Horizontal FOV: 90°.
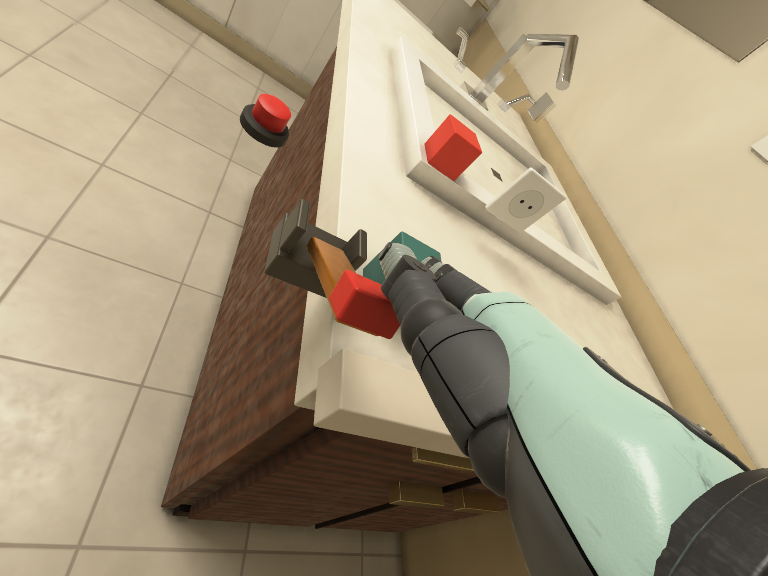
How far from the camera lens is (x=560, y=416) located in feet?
0.26

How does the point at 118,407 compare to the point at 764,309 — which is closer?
the point at 764,309

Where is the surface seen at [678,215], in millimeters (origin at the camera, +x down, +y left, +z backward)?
(-168, -683, -887)

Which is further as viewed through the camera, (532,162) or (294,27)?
(294,27)

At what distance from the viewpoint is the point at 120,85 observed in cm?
150.7

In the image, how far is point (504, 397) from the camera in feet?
0.31

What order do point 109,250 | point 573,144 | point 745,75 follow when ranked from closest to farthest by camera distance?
point 745,75 < point 109,250 < point 573,144

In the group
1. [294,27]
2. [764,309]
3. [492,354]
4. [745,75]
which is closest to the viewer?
[492,354]

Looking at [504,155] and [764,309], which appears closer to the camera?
[764,309]

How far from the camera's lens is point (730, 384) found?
70.5 cm

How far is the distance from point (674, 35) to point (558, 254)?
0.88 m

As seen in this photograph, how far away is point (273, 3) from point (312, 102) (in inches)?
47.90

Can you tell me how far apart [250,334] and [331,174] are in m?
0.43

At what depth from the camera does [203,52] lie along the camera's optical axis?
6.459 feet

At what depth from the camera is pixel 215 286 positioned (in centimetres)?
129.0

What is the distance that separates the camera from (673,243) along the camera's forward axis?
34.41 inches

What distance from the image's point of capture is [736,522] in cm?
5.1

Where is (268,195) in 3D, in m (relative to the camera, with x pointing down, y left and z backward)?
(-0.308, 0.385, -1.273)

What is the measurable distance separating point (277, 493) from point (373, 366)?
1.708ft

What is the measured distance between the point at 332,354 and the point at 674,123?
1.13 metres

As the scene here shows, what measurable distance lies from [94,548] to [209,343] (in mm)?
528

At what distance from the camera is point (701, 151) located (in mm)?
897

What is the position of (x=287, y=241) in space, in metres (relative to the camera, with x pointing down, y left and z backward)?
(-0.034, 0.070, -0.276)
